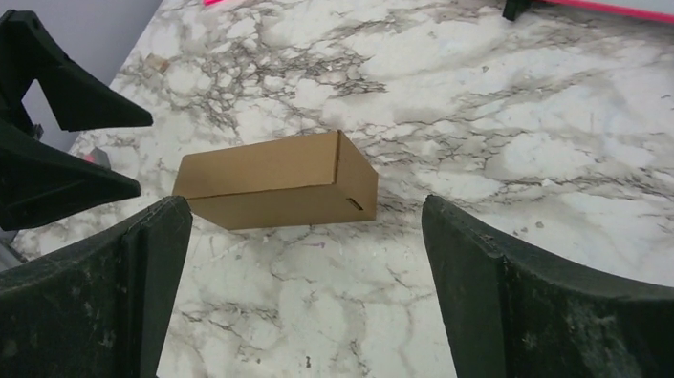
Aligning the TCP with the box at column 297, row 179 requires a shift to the left.
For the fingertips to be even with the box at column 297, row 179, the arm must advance 123 millimeters.
